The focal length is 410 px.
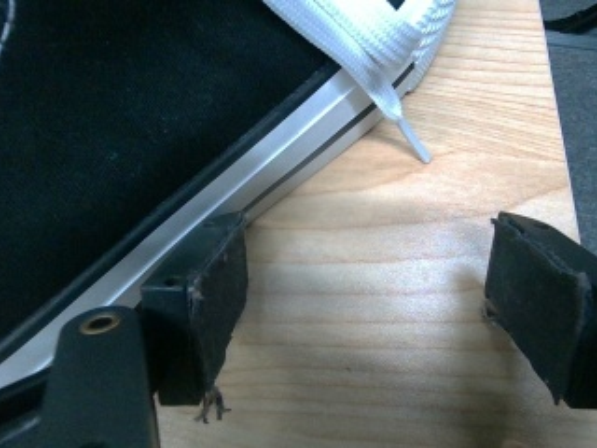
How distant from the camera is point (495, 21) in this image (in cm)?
15.6

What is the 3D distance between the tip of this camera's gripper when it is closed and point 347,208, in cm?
1.4

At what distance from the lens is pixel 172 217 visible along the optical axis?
0.286ft

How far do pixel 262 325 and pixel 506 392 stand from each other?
0.061 metres

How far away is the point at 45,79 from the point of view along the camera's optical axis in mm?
70

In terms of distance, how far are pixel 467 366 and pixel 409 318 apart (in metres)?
0.018

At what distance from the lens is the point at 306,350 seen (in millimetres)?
101

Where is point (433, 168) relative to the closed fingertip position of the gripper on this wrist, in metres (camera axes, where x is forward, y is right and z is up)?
(0.012, 0.025, 0.024)

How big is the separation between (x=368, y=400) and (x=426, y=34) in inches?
4.08

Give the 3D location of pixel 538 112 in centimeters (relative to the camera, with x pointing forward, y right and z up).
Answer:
(13.2, 8.2, 3.8)

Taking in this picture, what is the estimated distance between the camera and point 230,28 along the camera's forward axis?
8.6 cm

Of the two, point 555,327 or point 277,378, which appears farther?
point 277,378

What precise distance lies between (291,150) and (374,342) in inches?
2.09

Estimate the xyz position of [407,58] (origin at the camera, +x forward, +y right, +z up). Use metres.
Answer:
(0.114, 0.031, 0.047)

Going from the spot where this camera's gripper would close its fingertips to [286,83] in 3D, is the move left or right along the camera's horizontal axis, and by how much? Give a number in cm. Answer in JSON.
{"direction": "left", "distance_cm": 2.0}

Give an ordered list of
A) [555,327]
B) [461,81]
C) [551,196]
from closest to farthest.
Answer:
[555,327] < [551,196] < [461,81]

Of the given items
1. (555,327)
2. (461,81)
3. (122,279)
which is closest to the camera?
(555,327)

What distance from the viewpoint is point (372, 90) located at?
10.5 centimetres

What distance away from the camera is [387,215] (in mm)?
117

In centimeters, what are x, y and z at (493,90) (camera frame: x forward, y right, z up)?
(13.8, 6.9, 4.7)

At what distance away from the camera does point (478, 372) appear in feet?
0.311

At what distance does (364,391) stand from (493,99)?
106 millimetres

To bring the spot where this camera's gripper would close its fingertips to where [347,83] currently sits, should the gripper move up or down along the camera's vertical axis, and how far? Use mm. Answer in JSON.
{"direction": "up", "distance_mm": 43}

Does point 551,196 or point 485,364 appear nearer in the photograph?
point 485,364

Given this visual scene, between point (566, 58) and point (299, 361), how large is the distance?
1.222m

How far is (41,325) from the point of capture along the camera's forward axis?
8.7 cm

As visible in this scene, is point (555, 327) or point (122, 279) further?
point (122, 279)
